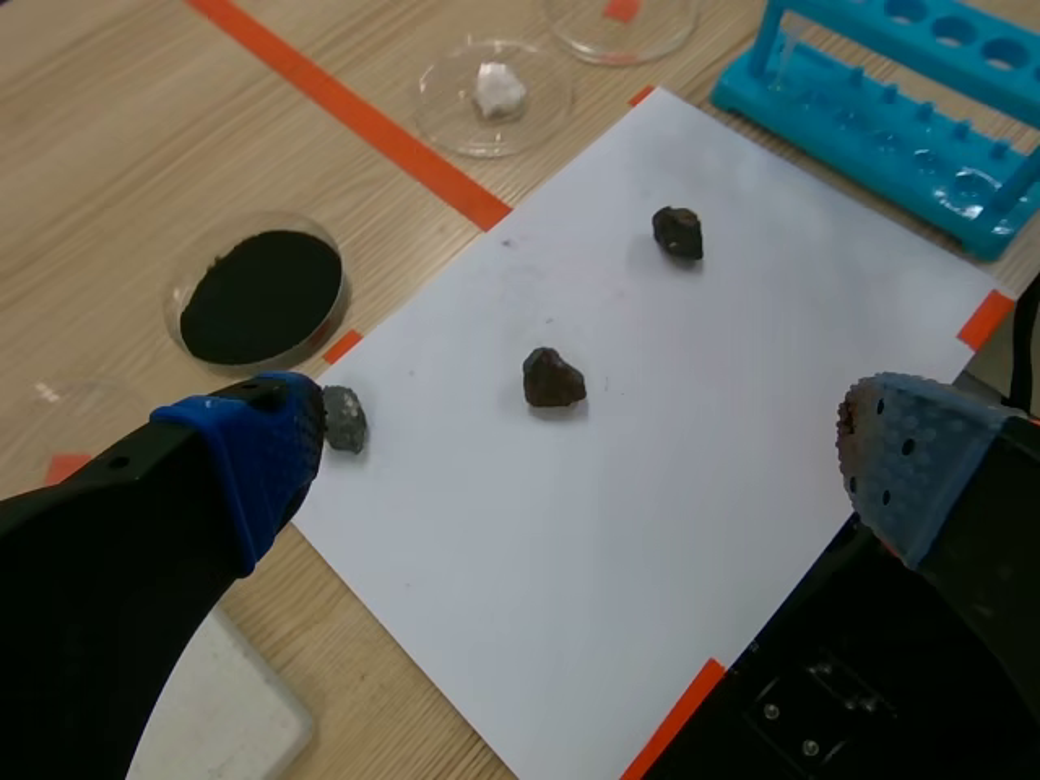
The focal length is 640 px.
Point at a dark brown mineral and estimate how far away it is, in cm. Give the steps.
Position in the image: (554, 382)
Endpoints: (524, 377), (582, 377)
Size in pixels = 582 - 524 = 58 px
True size ≈ 2.5 cm
Depth = focal length × true size / size in pixels = 640 × 2.5 / 58 = 27.6 cm
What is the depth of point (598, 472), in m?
0.27
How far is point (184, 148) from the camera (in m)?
0.36
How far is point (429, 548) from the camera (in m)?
0.26
